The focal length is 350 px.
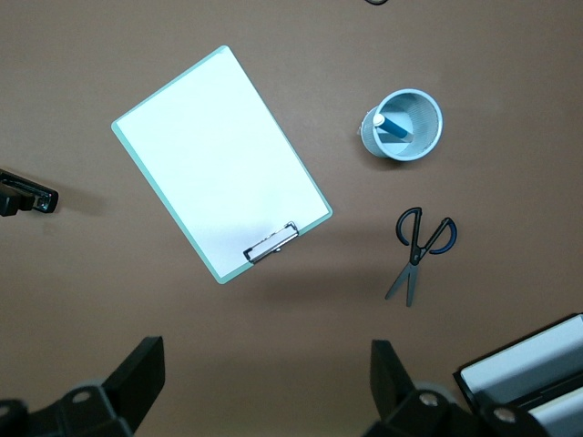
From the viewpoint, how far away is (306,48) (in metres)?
0.531

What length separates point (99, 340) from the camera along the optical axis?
23.79 inches

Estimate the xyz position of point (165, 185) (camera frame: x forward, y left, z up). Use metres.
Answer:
(0.563, 0.205, 0.056)

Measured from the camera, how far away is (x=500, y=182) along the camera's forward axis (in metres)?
0.553

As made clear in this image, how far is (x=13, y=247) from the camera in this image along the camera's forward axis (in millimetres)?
583

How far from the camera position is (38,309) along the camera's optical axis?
59.8 centimetres

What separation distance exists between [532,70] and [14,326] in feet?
3.090

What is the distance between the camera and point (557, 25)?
0.519 m

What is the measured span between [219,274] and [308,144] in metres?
0.255

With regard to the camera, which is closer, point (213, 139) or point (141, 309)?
point (213, 139)

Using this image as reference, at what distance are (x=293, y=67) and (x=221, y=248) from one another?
12.03 inches

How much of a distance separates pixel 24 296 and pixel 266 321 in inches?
16.37

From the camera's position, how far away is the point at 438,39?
525mm

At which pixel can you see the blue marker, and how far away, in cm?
(393,127), 46.7 cm

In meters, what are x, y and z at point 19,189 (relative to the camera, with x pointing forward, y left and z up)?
(0.545, 0.428, 0.047)

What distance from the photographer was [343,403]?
612 mm

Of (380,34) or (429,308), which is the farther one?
(429,308)

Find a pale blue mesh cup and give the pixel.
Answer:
[430,137]

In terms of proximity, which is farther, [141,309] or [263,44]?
[141,309]
